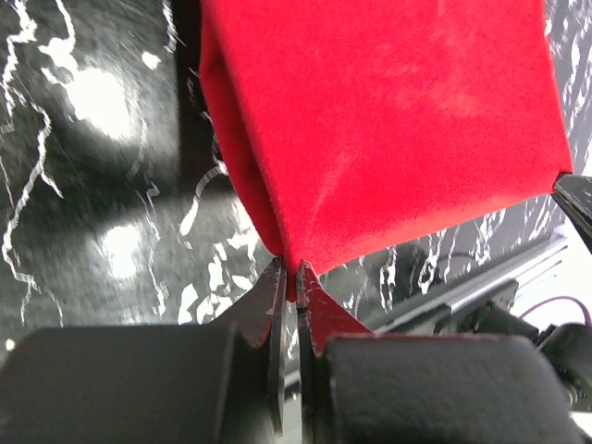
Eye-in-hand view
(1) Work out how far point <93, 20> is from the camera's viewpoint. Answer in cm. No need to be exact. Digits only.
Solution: 13
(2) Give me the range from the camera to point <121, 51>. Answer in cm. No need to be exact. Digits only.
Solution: 14
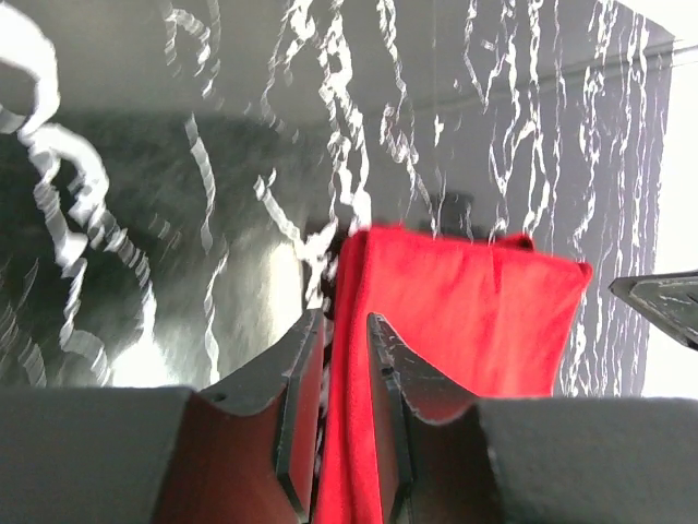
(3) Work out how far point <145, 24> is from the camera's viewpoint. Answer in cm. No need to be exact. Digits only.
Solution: 16
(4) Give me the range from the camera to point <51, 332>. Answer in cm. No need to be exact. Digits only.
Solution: 15
